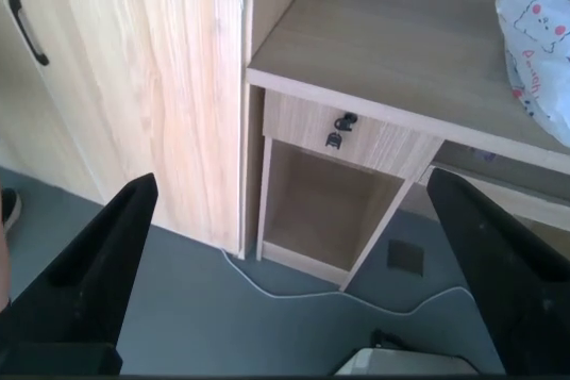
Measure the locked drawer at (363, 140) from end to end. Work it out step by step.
Actual span ≈ 27.4 cm
Edge pixels: (264, 112), (430, 160)
Apparent span = √((430 − 264)² + (160 − 112)²) = 173 px
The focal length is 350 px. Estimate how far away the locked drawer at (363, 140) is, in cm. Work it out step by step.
Depth = focal length × actual span / apparent span = 350 × 27.4 / 173 = 55.4 cm
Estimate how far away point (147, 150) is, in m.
0.756
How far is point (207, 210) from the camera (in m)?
0.860
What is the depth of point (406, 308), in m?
1.001
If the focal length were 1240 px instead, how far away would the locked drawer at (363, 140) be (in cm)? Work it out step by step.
Depth = focal length × actual span / apparent span = 1240 × 27.4 / 173 = 196.4 cm
